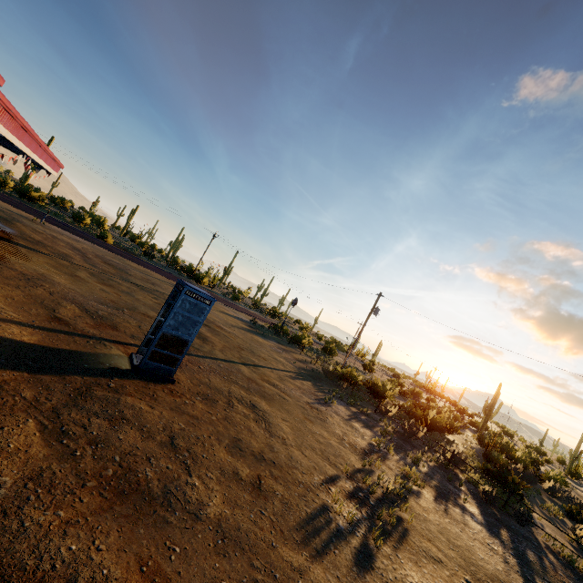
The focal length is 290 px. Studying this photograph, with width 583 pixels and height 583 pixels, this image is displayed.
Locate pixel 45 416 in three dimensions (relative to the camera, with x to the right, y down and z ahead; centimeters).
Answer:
(-405, 206, 479)

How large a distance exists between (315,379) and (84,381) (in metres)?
15.7

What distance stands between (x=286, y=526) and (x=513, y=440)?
9192 centimetres

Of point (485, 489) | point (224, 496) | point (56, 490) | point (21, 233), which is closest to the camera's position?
point (56, 490)

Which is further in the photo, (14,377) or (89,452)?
(14,377)

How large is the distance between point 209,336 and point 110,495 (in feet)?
40.4

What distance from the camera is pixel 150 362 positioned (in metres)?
7.97

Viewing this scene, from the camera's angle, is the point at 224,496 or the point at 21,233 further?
the point at 21,233

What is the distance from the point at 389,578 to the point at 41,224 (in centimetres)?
2892

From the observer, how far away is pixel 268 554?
4.48m

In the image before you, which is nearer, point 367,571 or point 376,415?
point 367,571

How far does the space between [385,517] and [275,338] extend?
2288 cm

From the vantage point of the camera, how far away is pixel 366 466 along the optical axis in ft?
32.7

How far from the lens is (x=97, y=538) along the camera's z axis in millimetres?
3412

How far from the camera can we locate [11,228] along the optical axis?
1712cm

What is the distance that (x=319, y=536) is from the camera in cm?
544

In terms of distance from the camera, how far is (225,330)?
787 inches

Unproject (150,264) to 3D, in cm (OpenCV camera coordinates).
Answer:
(-1731, -330, 3584)

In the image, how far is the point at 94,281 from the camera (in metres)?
15.2

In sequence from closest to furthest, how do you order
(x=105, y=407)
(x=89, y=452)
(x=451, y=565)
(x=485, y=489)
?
(x=89, y=452)
(x=105, y=407)
(x=451, y=565)
(x=485, y=489)

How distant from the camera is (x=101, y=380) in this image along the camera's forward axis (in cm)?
666

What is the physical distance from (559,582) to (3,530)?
46.8 feet

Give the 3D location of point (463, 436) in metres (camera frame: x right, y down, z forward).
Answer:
(18.55, 15.69, 31.48)
